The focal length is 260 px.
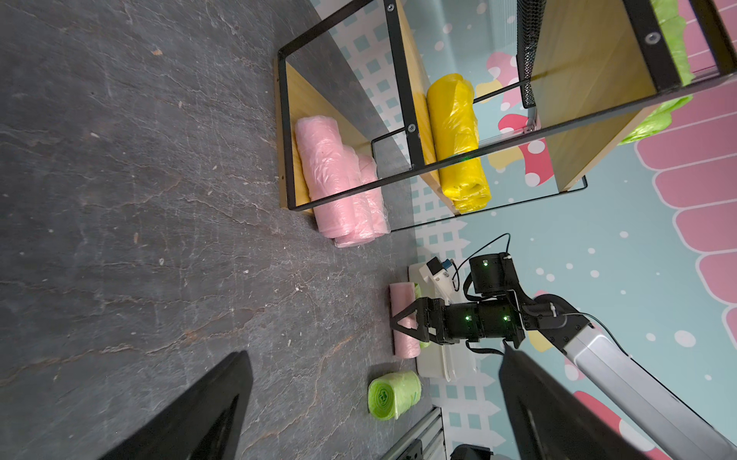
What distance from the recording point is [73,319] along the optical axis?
14.3 centimetres

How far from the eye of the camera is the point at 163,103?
0.682 feet

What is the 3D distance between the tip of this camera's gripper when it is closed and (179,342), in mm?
169

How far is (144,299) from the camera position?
0.173m

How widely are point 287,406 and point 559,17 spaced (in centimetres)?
49.6

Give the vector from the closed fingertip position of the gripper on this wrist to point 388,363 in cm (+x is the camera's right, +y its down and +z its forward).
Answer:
(3.1, 19.6, 38.6)

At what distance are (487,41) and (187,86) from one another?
0.633 m

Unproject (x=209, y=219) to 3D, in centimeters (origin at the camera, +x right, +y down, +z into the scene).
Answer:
(-14.2, -0.3, 22.4)

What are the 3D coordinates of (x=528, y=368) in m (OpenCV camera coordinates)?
(0.049, 0.042, 0.080)

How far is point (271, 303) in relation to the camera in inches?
10.47

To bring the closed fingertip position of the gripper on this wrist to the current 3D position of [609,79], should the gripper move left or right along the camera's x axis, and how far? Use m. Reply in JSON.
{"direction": "right", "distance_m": 0.200}

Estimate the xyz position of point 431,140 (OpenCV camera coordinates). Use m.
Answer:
(0.070, -0.091, 0.303)

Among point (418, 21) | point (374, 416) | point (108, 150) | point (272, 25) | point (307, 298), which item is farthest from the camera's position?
point (418, 21)

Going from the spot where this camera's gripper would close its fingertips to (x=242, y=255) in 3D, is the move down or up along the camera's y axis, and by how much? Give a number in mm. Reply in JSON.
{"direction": "up", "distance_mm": 22}

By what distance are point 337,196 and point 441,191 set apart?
0.132 meters

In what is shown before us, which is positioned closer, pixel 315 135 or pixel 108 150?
pixel 108 150

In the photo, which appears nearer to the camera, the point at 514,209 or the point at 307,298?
the point at 307,298

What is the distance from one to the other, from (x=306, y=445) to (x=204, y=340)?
164mm

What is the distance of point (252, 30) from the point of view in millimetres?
320

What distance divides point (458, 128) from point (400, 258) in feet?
1.350

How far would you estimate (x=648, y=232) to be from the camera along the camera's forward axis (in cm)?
63.8

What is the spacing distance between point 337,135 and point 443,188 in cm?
15.0

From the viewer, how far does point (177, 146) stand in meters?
0.211

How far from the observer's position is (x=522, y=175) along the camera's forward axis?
820mm

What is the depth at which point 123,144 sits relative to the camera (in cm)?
17.8

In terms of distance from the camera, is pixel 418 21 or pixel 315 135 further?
pixel 418 21

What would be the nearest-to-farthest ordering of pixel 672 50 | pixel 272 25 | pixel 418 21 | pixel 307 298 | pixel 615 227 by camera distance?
pixel 672 50
pixel 307 298
pixel 272 25
pixel 418 21
pixel 615 227
